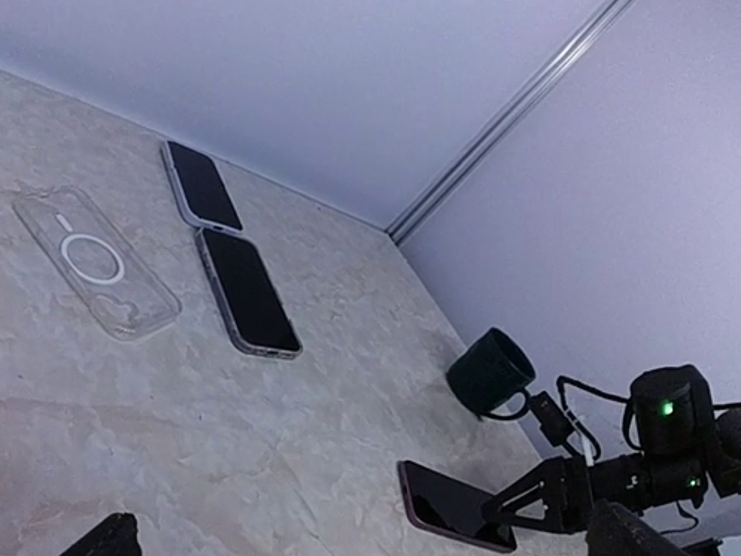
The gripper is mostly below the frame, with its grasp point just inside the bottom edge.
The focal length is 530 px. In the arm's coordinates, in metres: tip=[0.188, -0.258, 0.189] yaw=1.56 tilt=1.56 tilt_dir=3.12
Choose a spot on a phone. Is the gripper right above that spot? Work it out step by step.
Phone: at (443, 506)
Spot straight below the gripper: below the image
Error right in the image ≈ 0.247 m
Error up in the image ≈ 0.244 m
Image right, in the arm's axes = (cos(yaw), sin(yaw)) = (cos(1.56), sin(1.56)) = (0.011, 1.000)
Image up, in the arm's axes = (-sin(yaw), cos(yaw)) = (-1.000, 0.011)
Move = error right × image right + error up × image up = 0.247 × (0.011, 1.000) + 0.244 × (-1.000, 0.011) = (-0.241, 0.250) m
Goal = tip + move = (0.188, -0.258) + (-0.241, 0.250) = (-0.053, -0.008) m
Length of the move = √((-0.241)² + 0.250²) = 0.347 m
Lined up (within 0.02 m)? 0.347 ≥ 0.02, so no
